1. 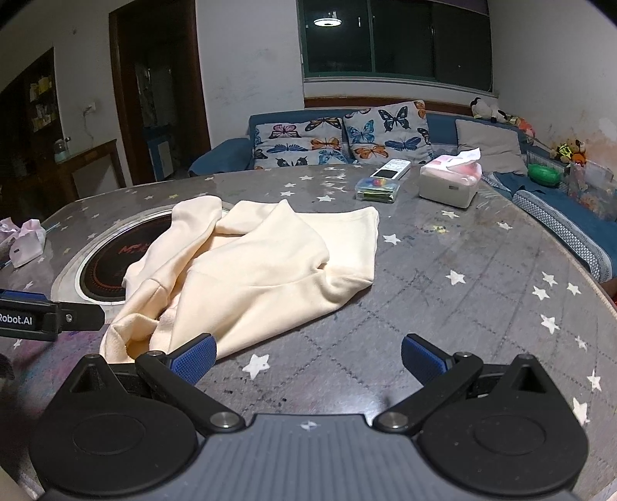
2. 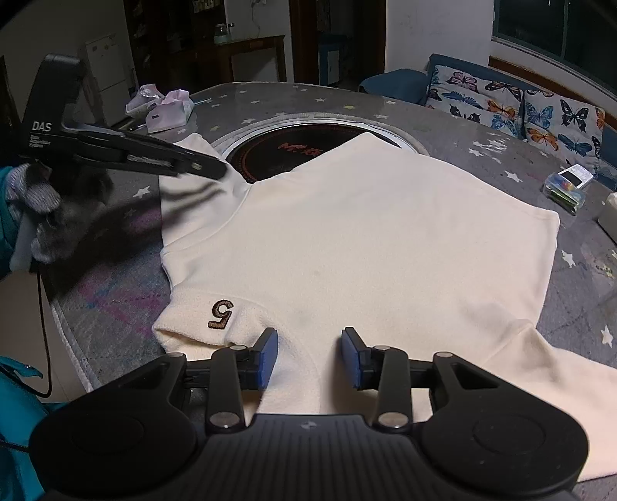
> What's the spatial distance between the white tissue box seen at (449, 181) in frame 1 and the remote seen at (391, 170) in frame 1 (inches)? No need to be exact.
about 6 in
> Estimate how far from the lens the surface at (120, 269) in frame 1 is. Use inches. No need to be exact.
about 13 in
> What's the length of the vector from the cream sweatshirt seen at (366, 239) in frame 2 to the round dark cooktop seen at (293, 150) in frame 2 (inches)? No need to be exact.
about 8 in
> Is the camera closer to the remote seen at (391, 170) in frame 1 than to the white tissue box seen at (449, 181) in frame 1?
no
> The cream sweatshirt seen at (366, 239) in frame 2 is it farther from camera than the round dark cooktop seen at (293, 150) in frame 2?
no
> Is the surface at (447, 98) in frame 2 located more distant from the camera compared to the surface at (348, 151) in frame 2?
yes
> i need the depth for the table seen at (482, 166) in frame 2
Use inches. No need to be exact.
about 13 in
